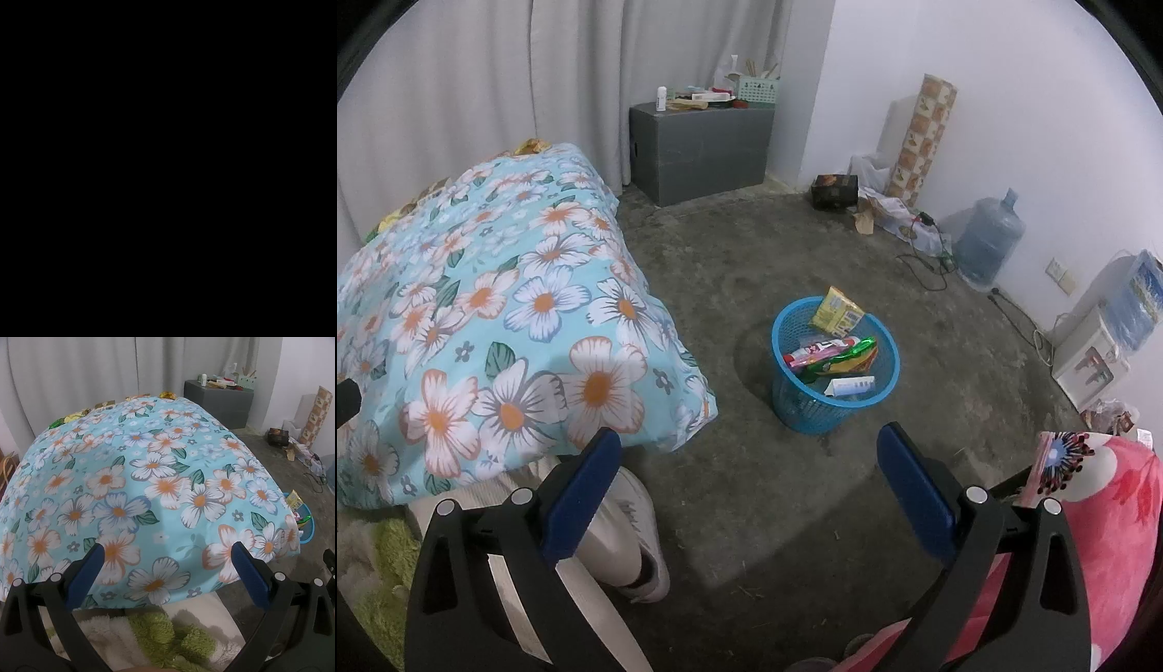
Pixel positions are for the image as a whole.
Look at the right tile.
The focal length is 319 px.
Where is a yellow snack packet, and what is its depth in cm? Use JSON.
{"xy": [837, 310], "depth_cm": 62.7}
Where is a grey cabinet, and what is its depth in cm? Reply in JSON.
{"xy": [699, 145], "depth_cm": 107.1}
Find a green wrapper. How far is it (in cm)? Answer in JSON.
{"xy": [846, 354], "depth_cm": 49.8}
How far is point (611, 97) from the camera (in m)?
0.867
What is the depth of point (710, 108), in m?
1.003
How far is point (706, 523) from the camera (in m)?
0.542
